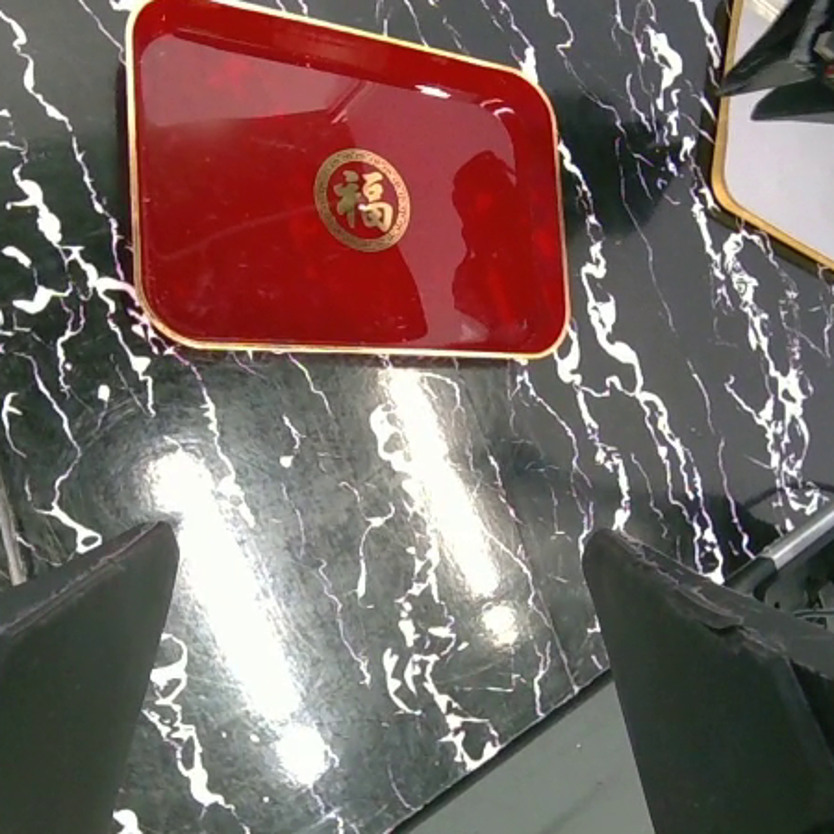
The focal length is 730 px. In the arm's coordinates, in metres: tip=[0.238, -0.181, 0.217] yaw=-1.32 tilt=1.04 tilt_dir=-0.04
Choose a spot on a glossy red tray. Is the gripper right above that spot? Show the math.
Glossy red tray: pixel (347, 191)
Where the gripper would land: (184, 529)
Gap right in the image ~ 0.075 m
Gap up in the image ~ 0.178 m
Image right, in the arm's axes = (cos(yaw), sin(yaw)) = (cos(-1.32), sin(-1.32)) = (0.248, -0.969)
Image up, in the arm's axes = (-sin(yaw), cos(yaw)) = (0.969, 0.248)
Move = gap right * image right + gap up * image up = 0.075 * (0.248, -0.969) + 0.178 * (0.969, 0.248) = (0.191, -0.029) m
Target = tip + move = (0.238, -0.181) + (0.191, -0.029) = (0.429, -0.210) m
Distance to move = sqrt(0.191**2 + (-0.029)**2) = 0.193 m
Lined up (within 0.02 m)? 0.193 >= 0.02, so no
